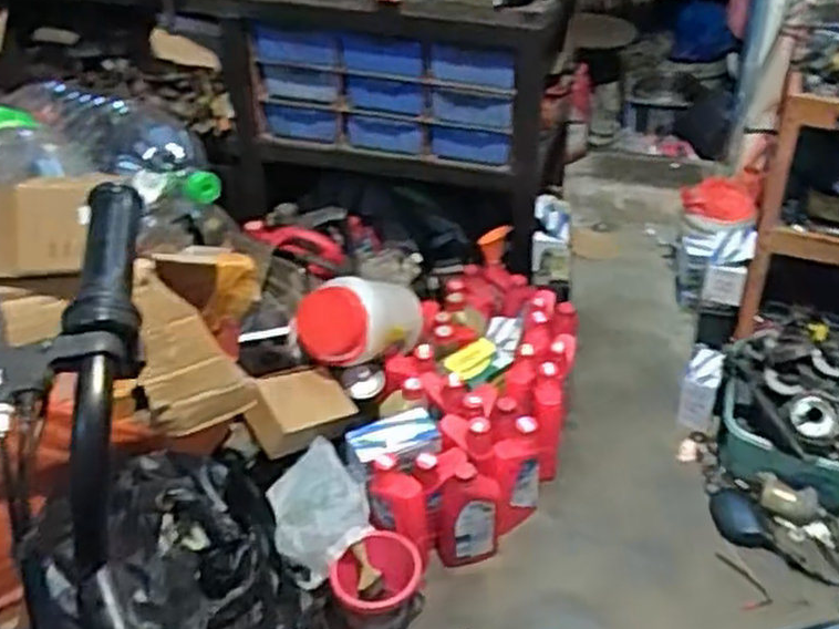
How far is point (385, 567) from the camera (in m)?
1.451
